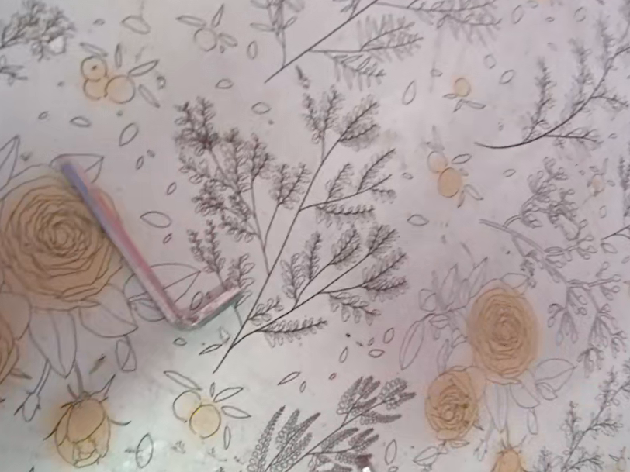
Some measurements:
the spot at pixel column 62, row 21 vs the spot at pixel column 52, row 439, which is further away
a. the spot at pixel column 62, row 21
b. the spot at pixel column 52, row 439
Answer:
a. the spot at pixel column 62, row 21
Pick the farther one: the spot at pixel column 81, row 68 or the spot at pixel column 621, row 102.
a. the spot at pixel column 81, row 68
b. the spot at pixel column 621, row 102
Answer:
b. the spot at pixel column 621, row 102
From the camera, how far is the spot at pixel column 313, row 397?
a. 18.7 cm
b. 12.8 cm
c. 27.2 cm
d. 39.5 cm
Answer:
a. 18.7 cm
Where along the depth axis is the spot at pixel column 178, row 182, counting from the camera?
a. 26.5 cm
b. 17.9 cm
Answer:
b. 17.9 cm
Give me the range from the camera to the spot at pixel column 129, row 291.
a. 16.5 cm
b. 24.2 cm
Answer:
a. 16.5 cm
